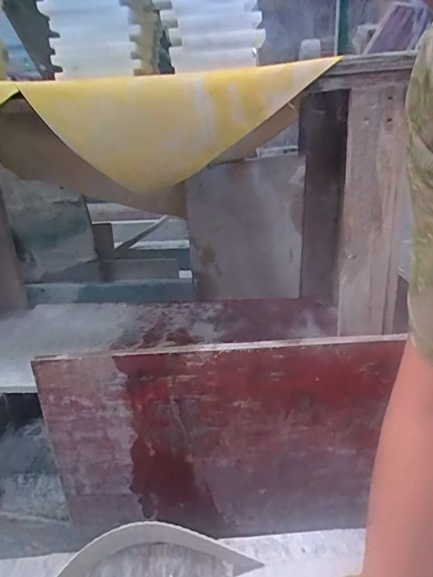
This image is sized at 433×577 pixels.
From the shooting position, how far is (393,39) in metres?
1.573

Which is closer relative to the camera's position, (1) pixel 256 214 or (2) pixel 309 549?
(2) pixel 309 549

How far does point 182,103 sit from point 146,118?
2.05 inches

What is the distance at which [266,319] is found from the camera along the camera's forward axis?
0.873 meters

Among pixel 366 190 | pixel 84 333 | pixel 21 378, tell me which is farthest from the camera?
pixel 84 333

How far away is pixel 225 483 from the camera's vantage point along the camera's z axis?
0.673 metres

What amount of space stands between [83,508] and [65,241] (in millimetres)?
868

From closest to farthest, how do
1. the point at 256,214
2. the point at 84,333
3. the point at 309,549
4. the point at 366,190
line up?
the point at 309,549, the point at 366,190, the point at 84,333, the point at 256,214

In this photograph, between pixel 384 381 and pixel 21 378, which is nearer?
pixel 384 381

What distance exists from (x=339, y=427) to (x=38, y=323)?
0.652 metres

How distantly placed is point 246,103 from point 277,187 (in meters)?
0.534

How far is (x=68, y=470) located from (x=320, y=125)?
75.8cm

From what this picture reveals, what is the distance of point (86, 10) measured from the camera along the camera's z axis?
1.761 feet

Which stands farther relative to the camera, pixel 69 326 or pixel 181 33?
pixel 69 326

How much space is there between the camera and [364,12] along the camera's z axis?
76.54 inches

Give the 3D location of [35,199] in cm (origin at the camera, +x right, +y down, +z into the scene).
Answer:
(-54.4, -27.0, 126.7)

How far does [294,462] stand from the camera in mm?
662

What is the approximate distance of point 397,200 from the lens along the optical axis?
1.878 feet

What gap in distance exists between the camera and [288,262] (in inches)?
44.45

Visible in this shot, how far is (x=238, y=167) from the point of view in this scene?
0.951 m

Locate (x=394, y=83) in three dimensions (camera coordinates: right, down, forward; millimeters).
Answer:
(217, -250, 513)

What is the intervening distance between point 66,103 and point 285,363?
45.2 cm

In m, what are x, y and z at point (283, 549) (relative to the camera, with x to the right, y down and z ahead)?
(0.080, 0.312, 0.503)
